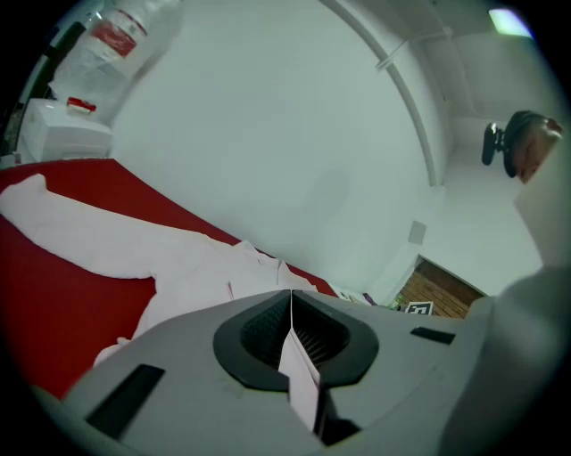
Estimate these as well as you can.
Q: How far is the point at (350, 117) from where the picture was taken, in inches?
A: About 19.6 in.
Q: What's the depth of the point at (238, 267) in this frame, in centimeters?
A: Depth: 33.8 cm.
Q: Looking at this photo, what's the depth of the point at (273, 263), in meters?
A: 0.525 m or so.
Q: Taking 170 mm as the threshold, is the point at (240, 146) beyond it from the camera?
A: yes
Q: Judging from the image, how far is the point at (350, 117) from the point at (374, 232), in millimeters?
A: Roughly 703 mm.
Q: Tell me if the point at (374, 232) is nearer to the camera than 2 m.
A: yes
